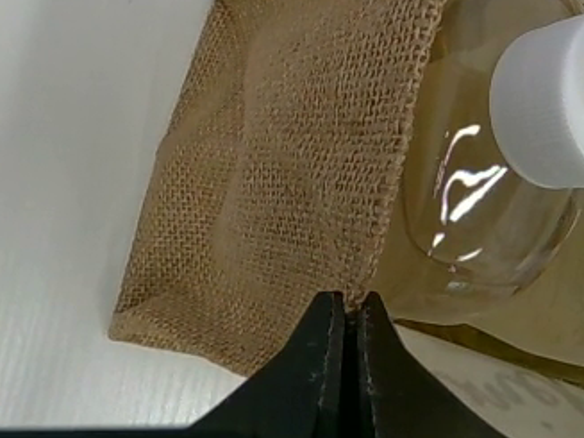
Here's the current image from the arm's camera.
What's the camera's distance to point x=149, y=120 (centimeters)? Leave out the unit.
26
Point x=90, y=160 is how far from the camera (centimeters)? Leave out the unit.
25
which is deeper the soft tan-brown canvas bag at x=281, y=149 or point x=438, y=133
soft tan-brown canvas bag at x=281, y=149
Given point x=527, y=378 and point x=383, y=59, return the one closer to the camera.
point x=383, y=59
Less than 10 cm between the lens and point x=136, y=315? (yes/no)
No.
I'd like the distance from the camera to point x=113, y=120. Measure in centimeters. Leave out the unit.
26
